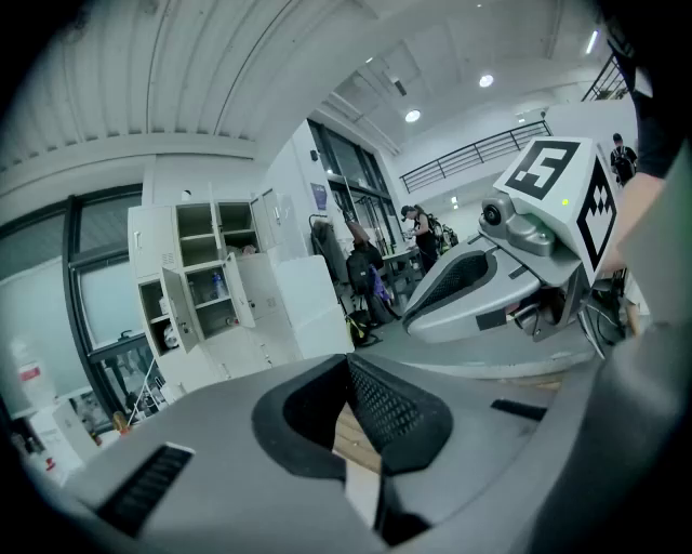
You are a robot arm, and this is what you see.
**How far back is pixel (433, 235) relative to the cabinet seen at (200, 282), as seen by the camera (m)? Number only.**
1.25

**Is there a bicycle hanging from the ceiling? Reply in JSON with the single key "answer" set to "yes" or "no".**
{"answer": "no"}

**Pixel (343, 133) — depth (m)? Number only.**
3.93

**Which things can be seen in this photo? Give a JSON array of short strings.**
["white lockers", "marker cube", "grey gripper parts", "people", "windows", "ceiling lights", "black railing", "water dispenser"]

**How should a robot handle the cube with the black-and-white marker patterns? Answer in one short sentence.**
Avoid covering, scratching or bumping its printed faces, so the patterns stay readable.

